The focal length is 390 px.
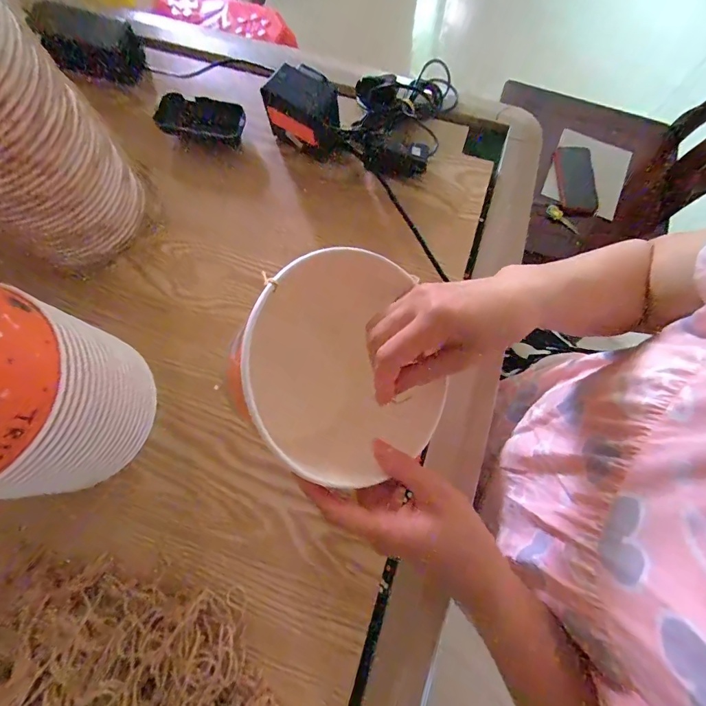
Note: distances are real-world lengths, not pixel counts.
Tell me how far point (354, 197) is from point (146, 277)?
26.8 centimetres

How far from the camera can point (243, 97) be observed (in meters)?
0.520

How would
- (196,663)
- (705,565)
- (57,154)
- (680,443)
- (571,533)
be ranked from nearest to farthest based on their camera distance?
1. (705,565)
2. (680,443)
3. (571,533)
4. (196,663)
5. (57,154)

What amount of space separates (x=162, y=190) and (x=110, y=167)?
0.065m

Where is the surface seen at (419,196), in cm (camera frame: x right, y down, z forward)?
(8.3, -19.7, 48.5)

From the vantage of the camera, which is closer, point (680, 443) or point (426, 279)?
point (680, 443)

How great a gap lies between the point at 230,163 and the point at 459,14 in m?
0.347

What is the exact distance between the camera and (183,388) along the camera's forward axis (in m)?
0.420

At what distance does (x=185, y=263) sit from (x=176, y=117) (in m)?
0.199

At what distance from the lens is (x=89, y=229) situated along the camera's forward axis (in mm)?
425

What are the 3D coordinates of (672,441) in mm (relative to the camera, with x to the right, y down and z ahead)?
(210, 58, 254)

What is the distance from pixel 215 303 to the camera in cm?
45.0

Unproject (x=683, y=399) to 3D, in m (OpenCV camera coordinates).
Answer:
(0.220, 0.031, 0.257)

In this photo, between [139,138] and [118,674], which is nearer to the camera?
[118,674]

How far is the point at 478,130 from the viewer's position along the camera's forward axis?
0.516 meters

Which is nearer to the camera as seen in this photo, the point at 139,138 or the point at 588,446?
the point at 588,446

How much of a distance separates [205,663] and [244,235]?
0.440 meters

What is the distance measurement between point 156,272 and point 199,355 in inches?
4.62

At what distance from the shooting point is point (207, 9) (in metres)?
0.825

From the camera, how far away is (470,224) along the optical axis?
0.481 metres

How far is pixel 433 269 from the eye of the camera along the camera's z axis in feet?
1.477

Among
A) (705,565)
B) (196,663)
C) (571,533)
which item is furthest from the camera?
(196,663)

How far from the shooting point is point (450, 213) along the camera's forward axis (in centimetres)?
48.3
